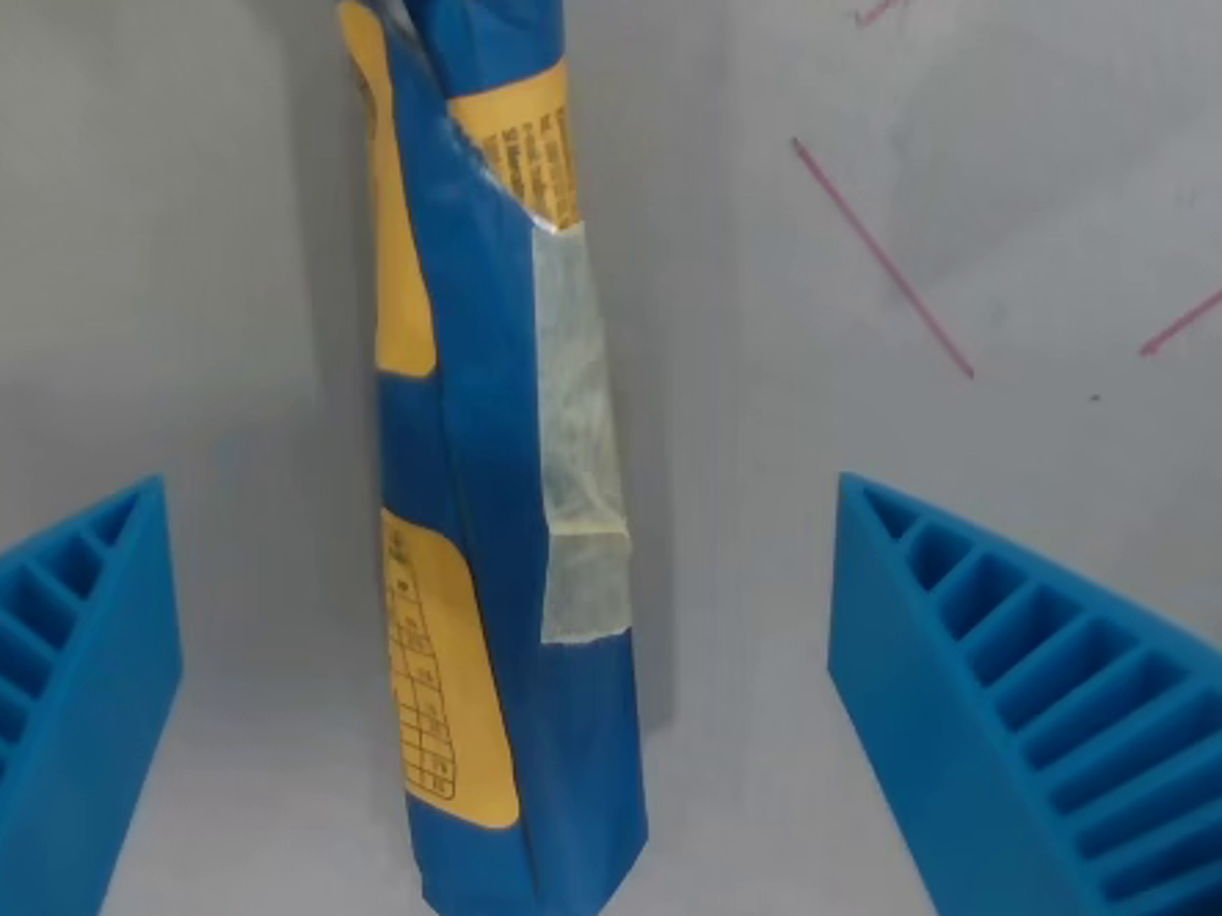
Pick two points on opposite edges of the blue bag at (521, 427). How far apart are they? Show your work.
True size ≈ 3.2 cm
Edges: (382, 439), (611, 420)
Size in the image = √((611 - 382)² + (439 - 420)²) = 230 px
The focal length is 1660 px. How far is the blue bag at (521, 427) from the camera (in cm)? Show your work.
Depth = focal length × true size / size in the image = 1660 × 3.2 / 230 = 23.1 cm
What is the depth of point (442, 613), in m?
0.234
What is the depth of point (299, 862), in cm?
28.3
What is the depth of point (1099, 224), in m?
0.239
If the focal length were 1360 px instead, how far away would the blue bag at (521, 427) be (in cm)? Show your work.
Depth = focal length × true size / size in the image = 1360 × 3.2 / 230 = 18.9 cm
